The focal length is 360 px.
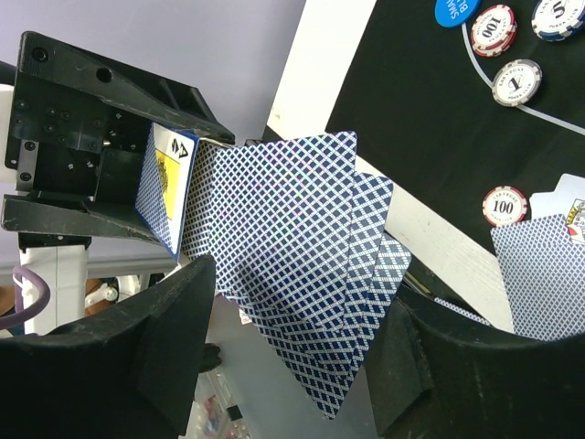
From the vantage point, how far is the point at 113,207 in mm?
244

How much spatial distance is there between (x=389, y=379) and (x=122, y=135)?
243 mm

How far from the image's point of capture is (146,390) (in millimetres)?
76

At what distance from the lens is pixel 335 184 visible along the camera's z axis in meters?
0.110

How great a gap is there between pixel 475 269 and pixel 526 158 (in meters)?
0.117

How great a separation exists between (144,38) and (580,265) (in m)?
0.621

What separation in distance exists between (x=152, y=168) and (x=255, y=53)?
1.656 feet

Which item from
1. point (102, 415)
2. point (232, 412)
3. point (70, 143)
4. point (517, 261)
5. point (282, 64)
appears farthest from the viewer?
point (232, 412)

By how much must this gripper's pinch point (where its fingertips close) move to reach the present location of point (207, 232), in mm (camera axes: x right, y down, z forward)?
(-36, -12, 21)

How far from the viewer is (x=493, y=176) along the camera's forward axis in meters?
0.352

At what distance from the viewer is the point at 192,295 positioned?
0.112 meters

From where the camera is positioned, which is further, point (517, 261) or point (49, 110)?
point (517, 261)

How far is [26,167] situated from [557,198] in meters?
0.406

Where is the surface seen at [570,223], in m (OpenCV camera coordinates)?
(0.237, 0.005, 0.300)

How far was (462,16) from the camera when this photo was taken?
0.372m

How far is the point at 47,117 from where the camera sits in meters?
0.218

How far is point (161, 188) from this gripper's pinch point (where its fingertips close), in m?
0.100

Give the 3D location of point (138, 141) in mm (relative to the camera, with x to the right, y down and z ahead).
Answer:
(-112, -57, 264)

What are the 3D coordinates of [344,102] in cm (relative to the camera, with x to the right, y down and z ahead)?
(7.8, -16.7, 52.2)

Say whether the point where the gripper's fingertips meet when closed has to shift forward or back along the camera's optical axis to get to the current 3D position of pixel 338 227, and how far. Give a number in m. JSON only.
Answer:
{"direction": "back", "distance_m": 0.040}

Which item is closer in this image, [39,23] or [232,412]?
[39,23]

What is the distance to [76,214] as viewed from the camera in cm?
22.4

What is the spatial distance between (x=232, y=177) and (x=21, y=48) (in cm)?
14.9

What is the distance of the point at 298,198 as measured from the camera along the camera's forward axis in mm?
126

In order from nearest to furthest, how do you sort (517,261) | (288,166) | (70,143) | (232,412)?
(288,166), (70,143), (517,261), (232,412)

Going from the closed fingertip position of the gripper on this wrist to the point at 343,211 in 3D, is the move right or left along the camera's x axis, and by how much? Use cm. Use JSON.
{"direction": "right", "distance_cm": 1.9}

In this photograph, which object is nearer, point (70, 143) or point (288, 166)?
point (288, 166)
